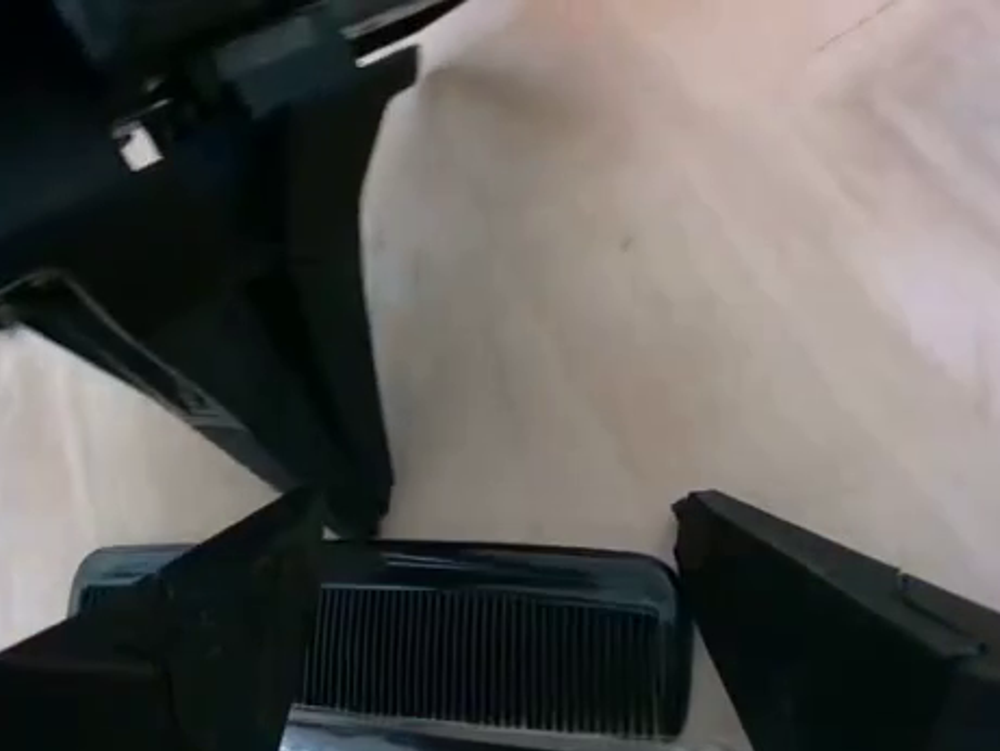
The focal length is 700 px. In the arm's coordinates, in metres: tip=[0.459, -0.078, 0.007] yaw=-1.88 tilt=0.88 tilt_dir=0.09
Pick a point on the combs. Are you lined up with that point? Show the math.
Combs: pixel (491, 654)
Spot straight below the gripper: (505, 518)
Offset right in the image: about -0.003 m
Offset up in the image: about -0.020 m
Image right, in the arm's axes = (cos(yaw), sin(yaw)) = (cos(-1.88), sin(-1.88)) = (-0.304, -0.953)
Image up, in the arm's axes = (-sin(yaw), cos(yaw)) = (0.953, -0.304)
Move = offset right * image right + offset up * image up = -0.003 * (-0.304, -0.953) + (-0.020) * (0.953, -0.304) = (-0.018, 0.009) m
Goal = tip + move = (0.459, -0.078) + (-0.018, 0.009) = (0.441, -0.069) m
Distance to move = sqrt((-0.018)^2 + 0.009^2) = 0.02012 m
Lined up (within 0.02 m)? 0.02012 >= 0.02, so no
